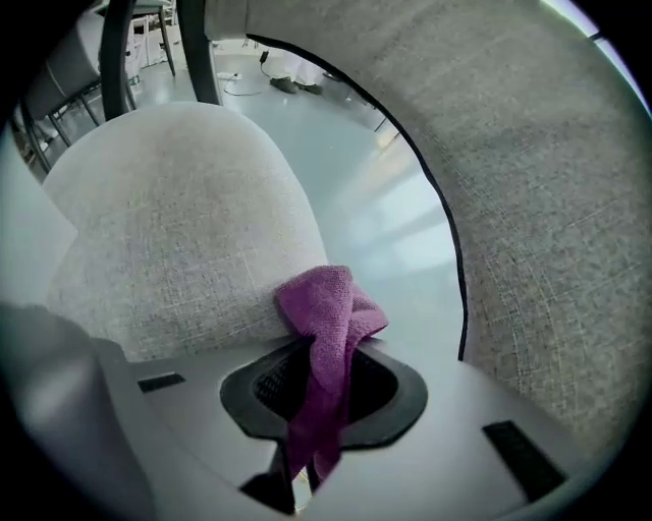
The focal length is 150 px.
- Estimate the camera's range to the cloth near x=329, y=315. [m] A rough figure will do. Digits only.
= 0.09
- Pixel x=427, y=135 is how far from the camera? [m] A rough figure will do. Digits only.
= 0.09
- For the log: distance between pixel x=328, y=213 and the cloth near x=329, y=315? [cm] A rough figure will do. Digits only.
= 66
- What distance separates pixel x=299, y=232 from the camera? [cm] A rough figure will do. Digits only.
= 13
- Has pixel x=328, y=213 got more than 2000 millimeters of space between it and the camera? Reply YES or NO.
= NO.
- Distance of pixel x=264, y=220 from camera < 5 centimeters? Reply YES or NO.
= NO.
